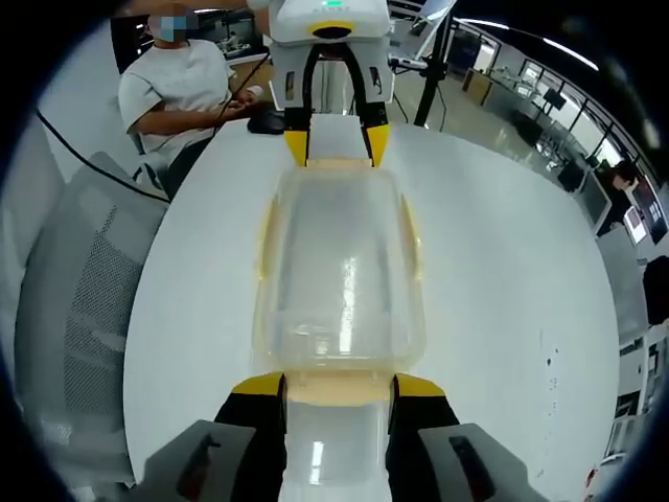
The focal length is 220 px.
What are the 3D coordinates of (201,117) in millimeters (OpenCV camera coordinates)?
(-445, -499, 497)

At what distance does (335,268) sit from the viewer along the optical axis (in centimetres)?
19.2

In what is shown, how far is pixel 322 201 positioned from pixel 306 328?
132 millimetres

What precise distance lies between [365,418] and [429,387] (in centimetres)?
11.6

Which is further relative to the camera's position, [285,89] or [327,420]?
[327,420]

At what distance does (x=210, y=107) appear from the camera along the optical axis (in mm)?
513

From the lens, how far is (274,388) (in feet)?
0.283

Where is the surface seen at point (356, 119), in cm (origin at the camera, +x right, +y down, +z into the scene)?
(4.4, -31.1, 38.3)

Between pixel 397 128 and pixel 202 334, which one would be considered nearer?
pixel 202 334

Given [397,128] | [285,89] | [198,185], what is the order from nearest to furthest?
[285,89], [198,185], [397,128]

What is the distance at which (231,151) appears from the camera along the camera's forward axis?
0.324 metres

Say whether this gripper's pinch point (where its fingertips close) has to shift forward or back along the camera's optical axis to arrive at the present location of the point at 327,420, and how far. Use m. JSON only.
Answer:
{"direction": "forward", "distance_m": 0.037}

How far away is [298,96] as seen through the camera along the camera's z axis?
14.5cm

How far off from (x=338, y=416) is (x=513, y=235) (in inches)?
14.11

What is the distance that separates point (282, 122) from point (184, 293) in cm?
33.9

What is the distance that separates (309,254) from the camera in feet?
0.651

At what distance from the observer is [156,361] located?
6.74 inches

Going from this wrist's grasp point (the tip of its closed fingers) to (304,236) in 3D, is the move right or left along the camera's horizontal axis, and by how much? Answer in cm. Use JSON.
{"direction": "left", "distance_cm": 4.1}

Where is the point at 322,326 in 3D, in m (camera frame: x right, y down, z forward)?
(-0.011, 0.045, 0.167)

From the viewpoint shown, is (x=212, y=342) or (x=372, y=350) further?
(x=212, y=342)

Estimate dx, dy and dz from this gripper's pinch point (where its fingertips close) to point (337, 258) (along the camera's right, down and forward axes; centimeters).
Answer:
(-1.0, -6.4, 6.9)

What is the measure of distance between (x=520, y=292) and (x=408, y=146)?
1.012ft

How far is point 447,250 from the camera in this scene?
24.8 centimetres

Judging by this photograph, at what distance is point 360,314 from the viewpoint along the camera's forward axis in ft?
0.566

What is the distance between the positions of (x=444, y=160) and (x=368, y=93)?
0.265 m

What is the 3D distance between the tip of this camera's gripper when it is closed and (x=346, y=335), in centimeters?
3.6

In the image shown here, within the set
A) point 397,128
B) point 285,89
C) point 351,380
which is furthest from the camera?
point 397,128
